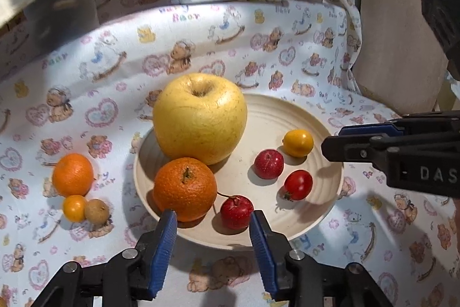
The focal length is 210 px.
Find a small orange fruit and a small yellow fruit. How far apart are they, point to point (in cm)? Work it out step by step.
Small orange fruit: at (74, 208), depth ≈ 16.1 cm
Small yellow fruit: at (298, 142), depth ≈ 18.5 cm
Gap across the image ≈ 22.0 cm
Depth gap = 18.5 - 16.1 = 2.4 cm
Total distance = √(gap across the image² + depth gap²) = √(22.0² + 2.4²) = 22.1 cm
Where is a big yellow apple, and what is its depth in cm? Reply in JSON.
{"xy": [200, 116], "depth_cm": 15.4}
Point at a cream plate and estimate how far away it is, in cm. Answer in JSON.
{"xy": [309, 125], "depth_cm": 21.2}
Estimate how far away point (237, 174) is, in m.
0.192
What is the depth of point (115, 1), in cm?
20.4
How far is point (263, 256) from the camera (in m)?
0.084
